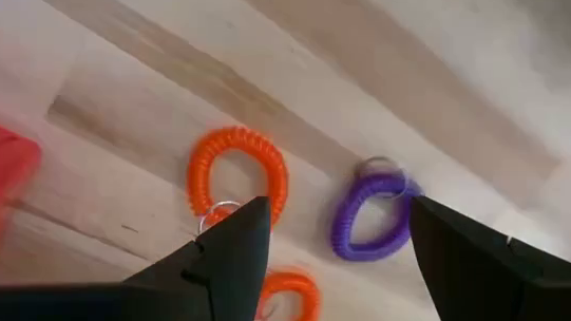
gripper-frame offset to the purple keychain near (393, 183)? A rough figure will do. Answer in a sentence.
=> Move 0.03 meters to the right, 0.02 meters down and 0.06 meters forward.
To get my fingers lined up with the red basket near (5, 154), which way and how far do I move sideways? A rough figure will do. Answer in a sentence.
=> My estimate is 0.12 meters to the left.
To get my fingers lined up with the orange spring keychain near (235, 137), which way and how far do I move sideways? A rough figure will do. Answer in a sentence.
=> My estimate is 0.05 meters to the left.
